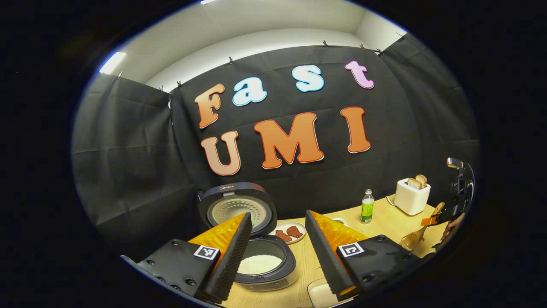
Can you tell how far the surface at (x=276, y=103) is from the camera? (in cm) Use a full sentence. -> Measured from the camera, the surface at (x=276, y=103) is 78.1 cm away.
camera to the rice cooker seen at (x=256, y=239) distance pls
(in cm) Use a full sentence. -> From the viewpoint of this photo, the rice cooker seen at (x=256, y=239) is 40.6 cm away.
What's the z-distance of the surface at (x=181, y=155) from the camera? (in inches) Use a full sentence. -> The estimated depth of the surface at (x=181, y=155) from the camera is 38.2 in.
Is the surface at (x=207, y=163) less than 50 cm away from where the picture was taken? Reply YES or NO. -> NO
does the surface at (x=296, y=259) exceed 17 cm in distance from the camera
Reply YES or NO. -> YES
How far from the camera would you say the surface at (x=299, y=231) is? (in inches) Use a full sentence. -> From the lens, the surface at (x=299, y=231) is about 23.7 in away.
